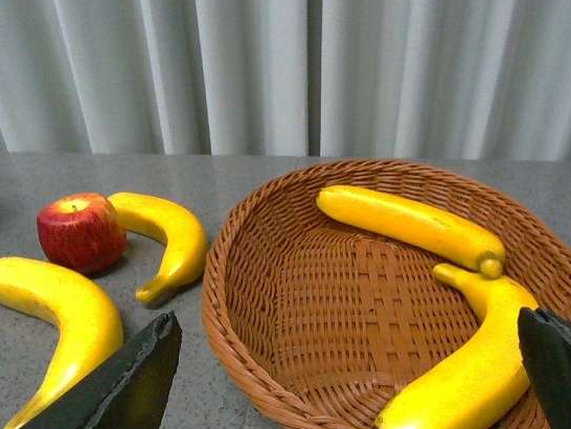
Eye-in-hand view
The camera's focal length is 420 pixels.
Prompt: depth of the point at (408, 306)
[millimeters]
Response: 326 millimeters

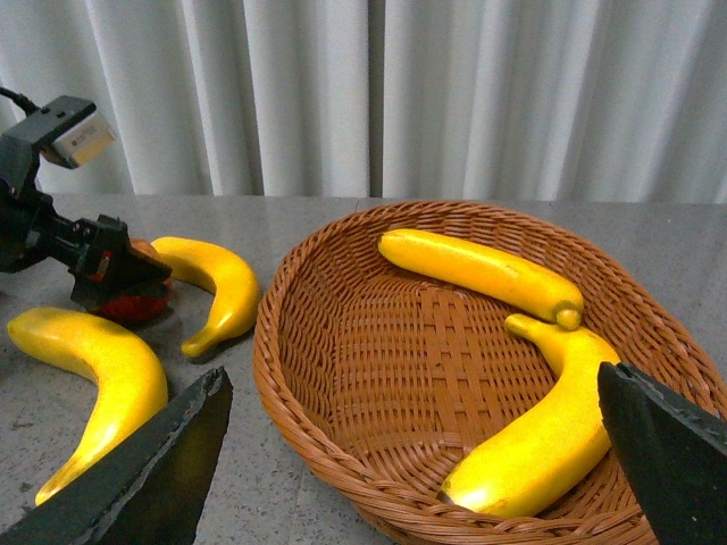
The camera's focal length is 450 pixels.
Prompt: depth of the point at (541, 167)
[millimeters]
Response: 658 millimeters

